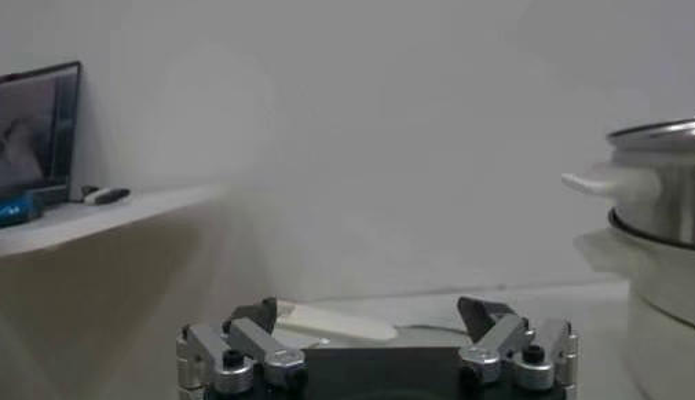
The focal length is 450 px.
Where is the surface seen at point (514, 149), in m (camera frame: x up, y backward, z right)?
(0.073, -0.649, 0.239)

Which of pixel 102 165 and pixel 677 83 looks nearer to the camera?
pixel 677 83

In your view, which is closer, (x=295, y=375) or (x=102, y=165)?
(x=295, y=375)

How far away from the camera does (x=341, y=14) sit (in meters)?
0.664

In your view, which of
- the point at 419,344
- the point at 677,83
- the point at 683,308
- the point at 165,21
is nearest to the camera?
the point at 683,308

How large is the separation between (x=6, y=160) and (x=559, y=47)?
0.880 m

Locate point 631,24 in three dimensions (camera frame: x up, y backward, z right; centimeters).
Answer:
(23.2, -59.2, 37.4)

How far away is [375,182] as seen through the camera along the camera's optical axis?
27.49 inches

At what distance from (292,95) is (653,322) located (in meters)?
0.544

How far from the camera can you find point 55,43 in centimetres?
76.2

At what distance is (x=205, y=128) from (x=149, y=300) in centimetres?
33.6

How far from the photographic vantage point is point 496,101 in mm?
643

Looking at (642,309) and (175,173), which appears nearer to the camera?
(642,309)

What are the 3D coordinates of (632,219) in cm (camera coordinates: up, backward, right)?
(-1.4, -33.8, 21.4)

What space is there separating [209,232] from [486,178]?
1.506 ft

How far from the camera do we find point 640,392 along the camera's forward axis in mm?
375

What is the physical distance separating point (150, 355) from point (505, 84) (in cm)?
77.1

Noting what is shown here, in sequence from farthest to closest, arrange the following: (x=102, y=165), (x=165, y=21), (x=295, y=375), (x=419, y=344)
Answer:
(x=102, y=165)
(x=165, y=21)
(x=419, y=344)
(x=295, y=375)

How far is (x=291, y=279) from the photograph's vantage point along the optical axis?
0.757 m

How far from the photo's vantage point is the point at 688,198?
283 mm

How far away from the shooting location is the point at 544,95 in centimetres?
62.9

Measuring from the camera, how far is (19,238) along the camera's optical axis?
0.385 m

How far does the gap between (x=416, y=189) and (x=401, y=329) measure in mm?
213
